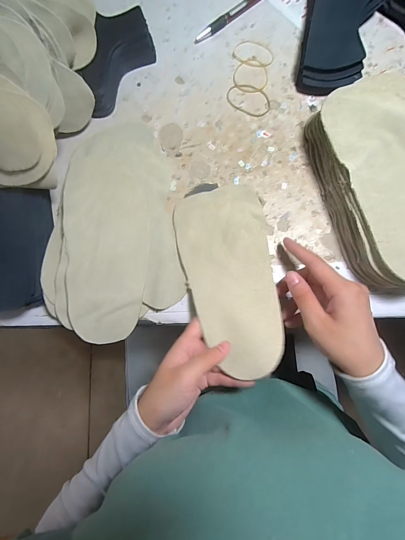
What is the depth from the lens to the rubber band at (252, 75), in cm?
35.2
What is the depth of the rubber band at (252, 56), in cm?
35.5
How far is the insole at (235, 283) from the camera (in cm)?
30.3
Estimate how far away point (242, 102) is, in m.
0.34
